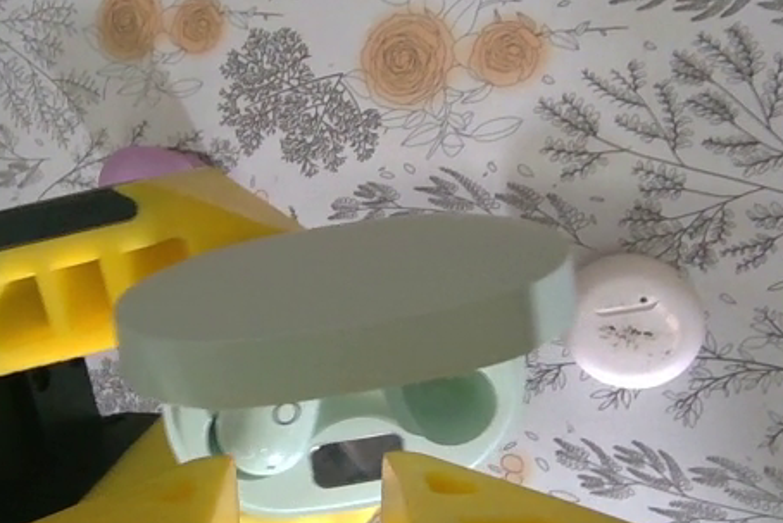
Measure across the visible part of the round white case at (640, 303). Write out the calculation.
Real size ~ 4.9 cm
Edges: (630, 389), (646, 257)
Size in pixels = sqrt((646 - 630)**2 + (389 - 257)**2) = 133 px
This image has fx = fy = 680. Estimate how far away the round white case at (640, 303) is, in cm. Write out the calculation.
Distance = focal length * real size / size in pixels = 680 * 4.9 / 133 = 25.1 cm
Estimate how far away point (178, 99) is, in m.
0.334
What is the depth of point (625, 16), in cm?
25.5
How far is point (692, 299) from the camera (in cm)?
23.7
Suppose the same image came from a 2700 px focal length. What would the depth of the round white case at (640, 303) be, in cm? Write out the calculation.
Distance = focal length * real size / size in pixels = 2700 * 4.9 / 133 = 99.5 cm
